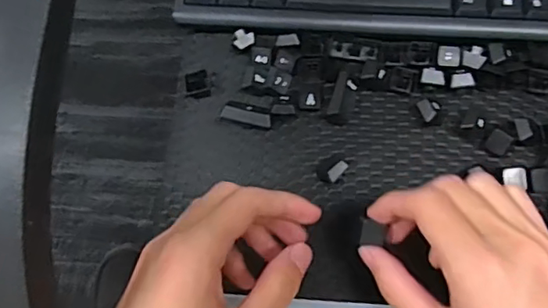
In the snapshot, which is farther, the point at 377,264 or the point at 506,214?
the point at 377,264

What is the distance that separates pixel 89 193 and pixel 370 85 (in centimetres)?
61.7

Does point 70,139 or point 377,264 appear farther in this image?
point 70,139

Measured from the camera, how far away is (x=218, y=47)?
413mm

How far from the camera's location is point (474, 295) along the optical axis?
23.7cm

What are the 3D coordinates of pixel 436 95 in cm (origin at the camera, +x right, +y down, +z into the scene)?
(11.3, -4.0, 38.4)

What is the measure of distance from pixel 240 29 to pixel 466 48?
157 mm

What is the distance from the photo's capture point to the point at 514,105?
1.246 ft

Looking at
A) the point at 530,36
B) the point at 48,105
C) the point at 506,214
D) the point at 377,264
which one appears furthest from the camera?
the point at 530,36

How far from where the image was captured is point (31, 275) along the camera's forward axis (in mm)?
209

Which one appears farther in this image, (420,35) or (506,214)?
(420,35)

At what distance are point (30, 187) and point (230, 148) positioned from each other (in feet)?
0.65

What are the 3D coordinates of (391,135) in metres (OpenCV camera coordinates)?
(0.081, -0.013, 0.382)

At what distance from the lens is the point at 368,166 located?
0.38m

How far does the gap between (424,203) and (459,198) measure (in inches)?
0.71

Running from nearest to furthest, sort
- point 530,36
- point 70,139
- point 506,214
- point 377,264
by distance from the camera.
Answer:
point 506,214 → point 377,264 → point 530,36 → point 70,139

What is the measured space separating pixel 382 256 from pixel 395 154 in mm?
102

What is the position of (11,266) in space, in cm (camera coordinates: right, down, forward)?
(-9.2, 4.0, 20.3)

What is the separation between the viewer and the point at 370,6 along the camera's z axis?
1.278 ft

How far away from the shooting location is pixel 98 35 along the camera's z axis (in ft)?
3.08

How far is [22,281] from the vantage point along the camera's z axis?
206 millimetres

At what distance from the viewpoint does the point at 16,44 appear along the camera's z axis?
0.676 ft

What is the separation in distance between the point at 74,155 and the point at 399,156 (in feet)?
2.12
